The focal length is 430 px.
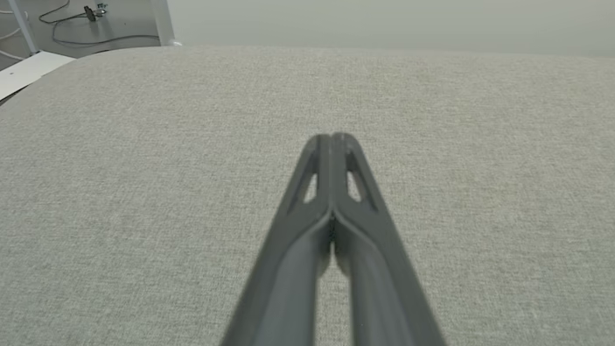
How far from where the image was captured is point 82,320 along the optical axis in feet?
0.738

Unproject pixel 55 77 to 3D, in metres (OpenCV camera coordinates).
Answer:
(-0.269, -0.102, 0.447)

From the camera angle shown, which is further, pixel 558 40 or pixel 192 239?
pixel 558 40

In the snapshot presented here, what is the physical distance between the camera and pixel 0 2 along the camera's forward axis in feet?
5.411

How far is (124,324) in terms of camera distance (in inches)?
8.79

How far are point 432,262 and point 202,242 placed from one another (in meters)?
0.131

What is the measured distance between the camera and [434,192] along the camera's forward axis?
276 mm

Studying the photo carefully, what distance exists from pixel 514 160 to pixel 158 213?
242 millimetres

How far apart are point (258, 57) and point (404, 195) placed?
24.6cm

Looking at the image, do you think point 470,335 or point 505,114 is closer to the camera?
point 470,335

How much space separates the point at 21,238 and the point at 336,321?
195 millimetres

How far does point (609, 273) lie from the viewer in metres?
0.231

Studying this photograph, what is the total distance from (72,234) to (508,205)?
0.268 m

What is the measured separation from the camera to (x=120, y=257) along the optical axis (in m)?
0.251

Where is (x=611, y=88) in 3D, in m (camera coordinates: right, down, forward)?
(0.279, -0.077, 0.374)

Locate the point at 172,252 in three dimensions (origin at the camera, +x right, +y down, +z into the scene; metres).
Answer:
(-0.077, 0.045, 0.252)

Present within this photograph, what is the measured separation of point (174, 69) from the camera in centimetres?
42.5

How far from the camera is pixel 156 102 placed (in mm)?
372

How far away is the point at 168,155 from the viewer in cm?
31.5

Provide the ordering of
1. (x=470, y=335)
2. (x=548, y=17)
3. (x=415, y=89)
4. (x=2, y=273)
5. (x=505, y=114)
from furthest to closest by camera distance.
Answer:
1. (x=548, y=17)
2. (x=415, y=89)
3. (x=505, y=114)
4. (x=2, y=273)
5. (x=470, y=335)

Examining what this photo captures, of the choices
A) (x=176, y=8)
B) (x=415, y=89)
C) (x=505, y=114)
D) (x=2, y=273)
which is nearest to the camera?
(x=2, y=273)

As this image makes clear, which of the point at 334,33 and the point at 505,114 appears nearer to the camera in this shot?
the point at 505,114

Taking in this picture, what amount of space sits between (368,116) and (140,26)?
1338 millimetres
